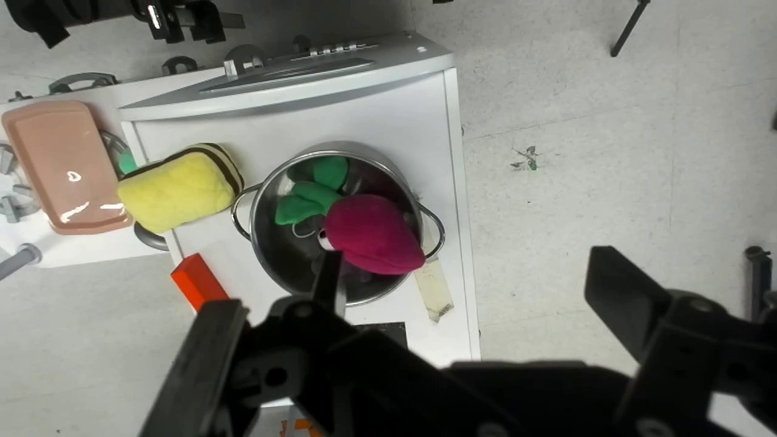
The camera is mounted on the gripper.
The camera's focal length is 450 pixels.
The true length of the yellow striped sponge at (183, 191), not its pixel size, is 3.3 in.
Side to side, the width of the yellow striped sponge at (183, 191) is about 1.9 in.
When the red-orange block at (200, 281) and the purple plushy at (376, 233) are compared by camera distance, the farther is the red-orange block.
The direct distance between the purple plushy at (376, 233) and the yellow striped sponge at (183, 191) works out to 5.4 in.
